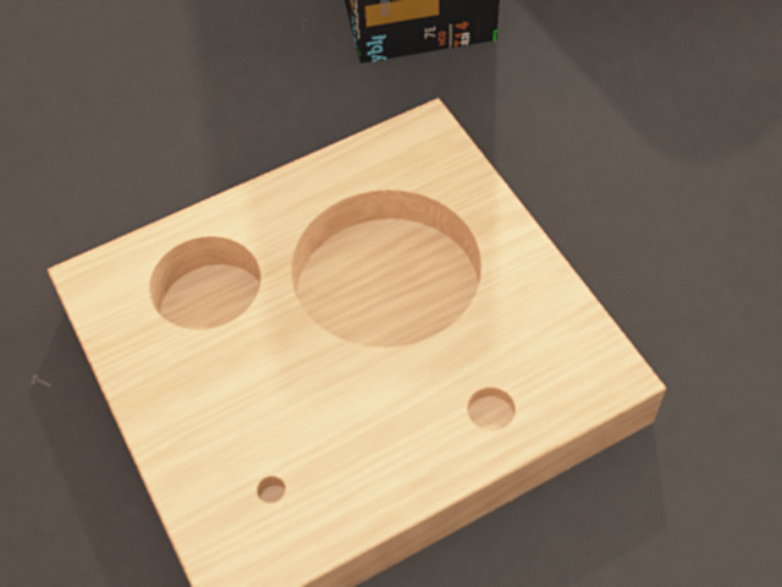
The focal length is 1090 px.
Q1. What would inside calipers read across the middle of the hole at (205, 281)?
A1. 3.1 centimetres

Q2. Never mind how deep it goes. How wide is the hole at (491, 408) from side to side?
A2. 1.3 centimetres

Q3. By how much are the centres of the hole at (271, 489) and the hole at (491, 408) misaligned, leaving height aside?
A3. 5.9 centimetres

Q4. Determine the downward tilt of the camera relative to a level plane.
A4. 57°

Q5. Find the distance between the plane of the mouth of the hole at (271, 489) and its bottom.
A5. 0.6 centimetres

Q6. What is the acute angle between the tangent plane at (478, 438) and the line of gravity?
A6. 90°

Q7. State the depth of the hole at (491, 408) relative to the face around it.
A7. 0.5 centimetres

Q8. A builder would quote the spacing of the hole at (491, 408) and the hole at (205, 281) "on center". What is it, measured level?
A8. 8.8 centimetres

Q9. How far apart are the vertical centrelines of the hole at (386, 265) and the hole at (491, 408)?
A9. 5.3 centimetres

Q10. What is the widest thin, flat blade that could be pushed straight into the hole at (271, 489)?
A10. 0.7 centimetres

